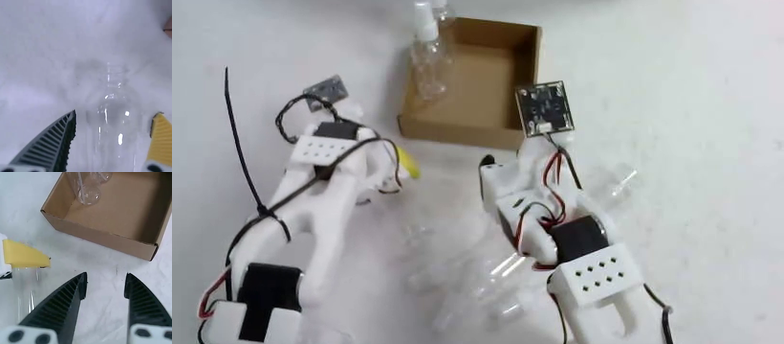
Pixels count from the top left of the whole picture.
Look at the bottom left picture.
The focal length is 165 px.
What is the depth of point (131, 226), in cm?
25.5
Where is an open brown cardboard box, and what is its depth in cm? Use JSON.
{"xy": [103, 238], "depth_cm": 22.2}
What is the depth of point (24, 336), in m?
0.07
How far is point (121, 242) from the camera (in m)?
0.21
